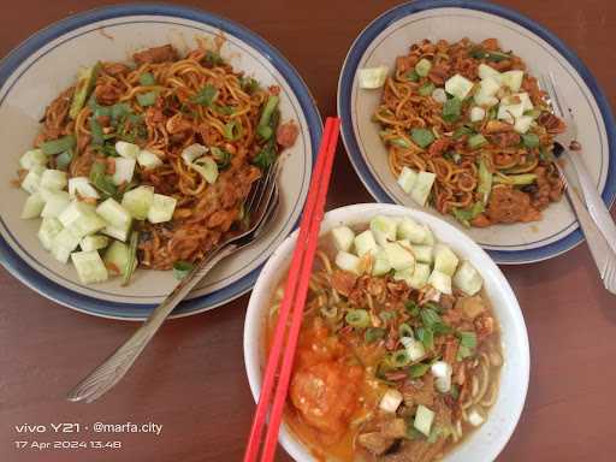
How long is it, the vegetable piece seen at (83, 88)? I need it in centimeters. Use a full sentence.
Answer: End to end, the vegetable piece seen at (83, 88) spans about 4.3 cm.
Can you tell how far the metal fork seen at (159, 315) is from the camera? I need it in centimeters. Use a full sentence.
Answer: The z-distance from the camera to the metal fork seen at (159, 315) is 51.4 cm.
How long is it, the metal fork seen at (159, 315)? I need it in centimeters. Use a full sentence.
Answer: Taking its longest dimension, the metal fork seen at (159, 315) measures about 18.3 cm.
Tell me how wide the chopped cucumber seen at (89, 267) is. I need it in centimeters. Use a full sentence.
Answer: The real-world width of the chopped cucumber seen at (89, 267) is close to 2.5 cm.
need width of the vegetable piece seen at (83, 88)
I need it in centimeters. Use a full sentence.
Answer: The physical width of the vegetable piece seen at (83, 88) comes out to 1.1 cm.
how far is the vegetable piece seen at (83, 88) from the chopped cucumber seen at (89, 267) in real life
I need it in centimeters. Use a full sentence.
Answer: Taking depth into account, the chopped cucumber seen at (89, 267) and the vegetable piece seen at (83, 88) are 14.2 cm apart.
